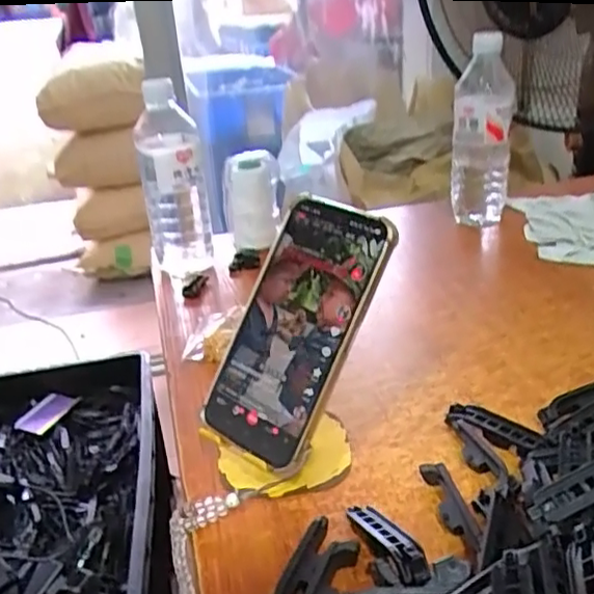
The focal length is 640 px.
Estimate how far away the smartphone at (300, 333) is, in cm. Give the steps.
Edges: (350, 208), (242, 451)
Real size across the line of sight ≈ 17.0 cm
Size in pixels = √((350 - 242)² + (451 - 208)²) = 266 px
Distance from the camera = focal length · real size / size in pixels = 640 · 17.0 / 266 = 40.9 cm
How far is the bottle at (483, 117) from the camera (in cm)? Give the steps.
Edges: (487, 30), (479, 226)
Real size across the line of sight ≈ 24.3 cm
Size in pixels = √((487 - 479)² + (226 - 30)²) = 196 px
Distance from the camera = focal length · real size / size in pixels = 640 · 24.3 / 196 = 79.3 cm
